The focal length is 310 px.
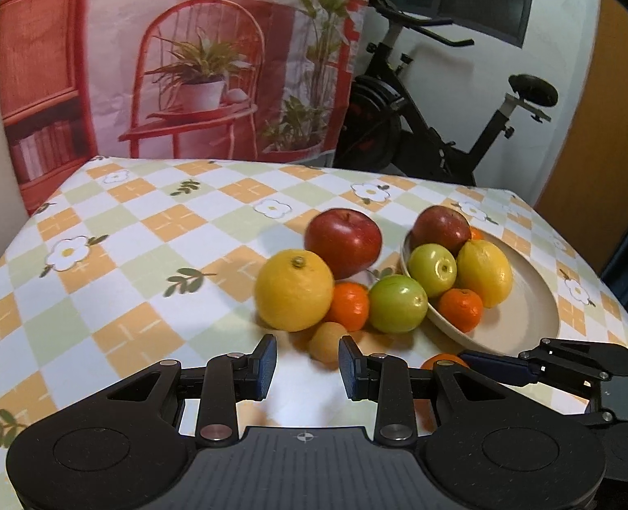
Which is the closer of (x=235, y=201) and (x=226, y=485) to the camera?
(x=226, y=485)

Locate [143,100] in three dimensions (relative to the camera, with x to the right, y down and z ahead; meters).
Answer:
(-0.410, -0.382, 0.592)

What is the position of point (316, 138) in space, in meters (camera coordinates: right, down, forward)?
(0.014, -0.485, 1.215)

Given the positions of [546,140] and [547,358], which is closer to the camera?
[547,358]

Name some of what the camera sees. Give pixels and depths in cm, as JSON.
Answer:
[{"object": "mandarin", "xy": [351, 306], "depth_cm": 21.2}, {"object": "red apple", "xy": [343, 243], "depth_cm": 23.7}, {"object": "small tan fruit", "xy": [327, 341], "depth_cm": 19.5}, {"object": "green apple", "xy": [398, 304], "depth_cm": 20.8}, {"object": "checked tablecloth", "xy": [128, 259], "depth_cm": 24.9}, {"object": "lemon", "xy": [294, 290], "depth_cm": 18.7}]

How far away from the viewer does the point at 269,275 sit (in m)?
0.19

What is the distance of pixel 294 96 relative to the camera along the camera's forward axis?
3.264ft

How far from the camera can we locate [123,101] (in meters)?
0.55

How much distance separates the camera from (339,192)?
0.41 m

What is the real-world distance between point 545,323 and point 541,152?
1283 millimetres

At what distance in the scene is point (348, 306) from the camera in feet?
0.69

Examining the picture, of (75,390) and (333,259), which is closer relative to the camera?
(75,390)

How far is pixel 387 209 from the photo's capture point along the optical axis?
0.40 metres

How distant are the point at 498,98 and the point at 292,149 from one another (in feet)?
3.27

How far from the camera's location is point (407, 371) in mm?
91

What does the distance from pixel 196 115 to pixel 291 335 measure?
2.461ft

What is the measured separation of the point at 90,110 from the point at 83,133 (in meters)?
0.06

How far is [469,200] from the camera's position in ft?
1.60
